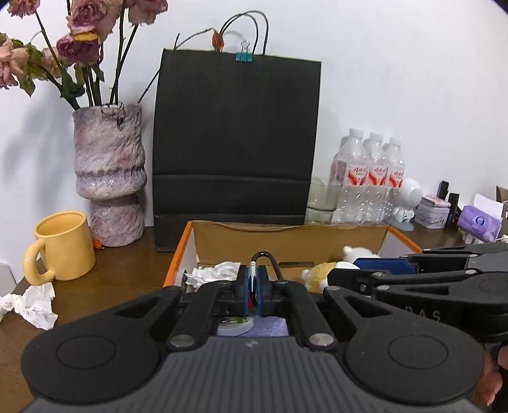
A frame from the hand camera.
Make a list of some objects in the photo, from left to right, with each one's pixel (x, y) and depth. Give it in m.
yellow mug: [63, 242]; 0.248 m
gray ceramic vase: [110, 157]; 0.304 m
cardboard box: [203, 243]; 0.339 m
crumpled white tissue: [226, 270]; 0.241 m
black paper bag: [233, 140]; 0.349 m
teal binder clip: [243, 56]; 0.311 m
yellow plush toy: [315, 279]; 0.264 m
clear plastic bottle: [349, 169]; 0.467 m
clear plastic bottle: [377, 187]; 0.494 m
clear plastic bottle: [393, 153]; 0.491 m

